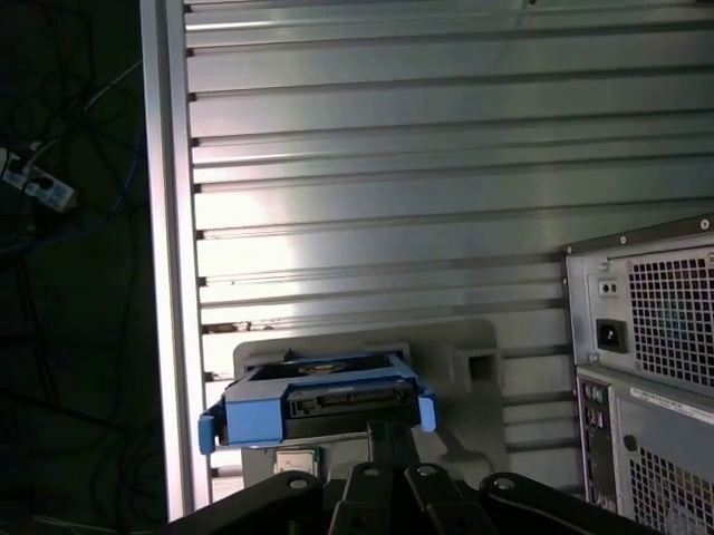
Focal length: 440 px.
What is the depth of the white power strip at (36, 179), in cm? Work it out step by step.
Actual size ≈ 7.0 cm
Edges: (28, 194), (41, 171)
Apparent size = sqrt((41 - 28)^2 + (194 - 171)^2) = 26 px
Distance from the camera = focal length * actual size / apparent size = 440 * 7.0 / 26 = 118.5 cm
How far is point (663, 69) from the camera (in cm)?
39.1
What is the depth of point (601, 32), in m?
0.391
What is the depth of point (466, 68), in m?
0.385
